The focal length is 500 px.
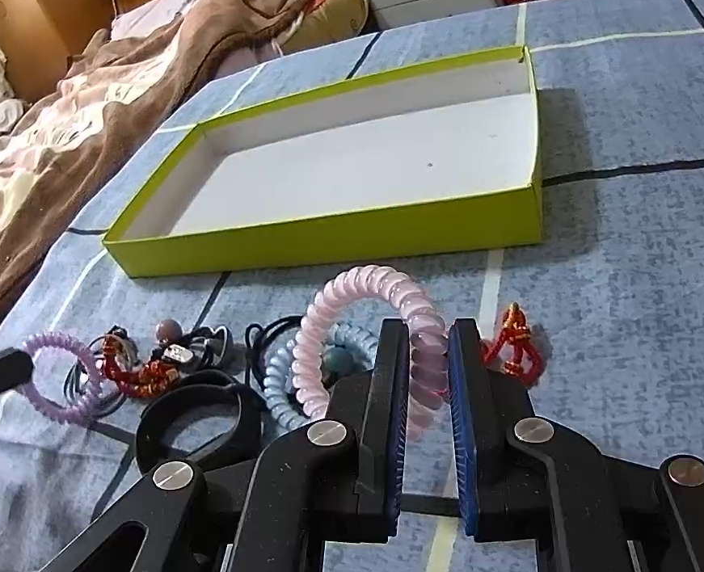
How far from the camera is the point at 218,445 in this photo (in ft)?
0.600

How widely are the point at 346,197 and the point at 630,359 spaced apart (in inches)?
7.26

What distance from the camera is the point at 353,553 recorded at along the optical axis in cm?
15.0

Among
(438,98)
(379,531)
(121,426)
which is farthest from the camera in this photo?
(438,98)

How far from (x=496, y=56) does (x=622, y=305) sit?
0.195 m

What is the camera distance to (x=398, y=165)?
11.34 inches

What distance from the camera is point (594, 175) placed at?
0.219 meters

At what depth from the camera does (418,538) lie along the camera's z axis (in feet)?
0.478

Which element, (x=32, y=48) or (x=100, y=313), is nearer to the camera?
(x=100, y=313)

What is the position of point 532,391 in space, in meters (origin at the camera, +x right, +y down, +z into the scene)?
(0.062, 0.039, 0.165)

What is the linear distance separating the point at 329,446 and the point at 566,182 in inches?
7.81

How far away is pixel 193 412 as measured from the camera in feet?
0.729

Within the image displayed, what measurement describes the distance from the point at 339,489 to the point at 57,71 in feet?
8.755

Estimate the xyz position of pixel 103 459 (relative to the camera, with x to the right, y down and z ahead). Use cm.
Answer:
(-12.6, 9.0, 21.8)

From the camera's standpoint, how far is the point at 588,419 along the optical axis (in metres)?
0.148

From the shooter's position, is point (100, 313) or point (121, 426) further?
point (100, 313)

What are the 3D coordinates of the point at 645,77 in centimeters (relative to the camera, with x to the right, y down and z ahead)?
(18.3, -12.8, 25.4)

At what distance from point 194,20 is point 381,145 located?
92.8 centimetres

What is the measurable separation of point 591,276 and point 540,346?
3.7 cm

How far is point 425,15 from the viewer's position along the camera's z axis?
51.80 inches

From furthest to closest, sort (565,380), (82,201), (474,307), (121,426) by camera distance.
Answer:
(82,201)
(121,426)
(474,307)
(565,380)

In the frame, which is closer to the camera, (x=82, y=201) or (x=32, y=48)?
(x=82, y=201)

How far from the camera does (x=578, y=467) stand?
6.5cm
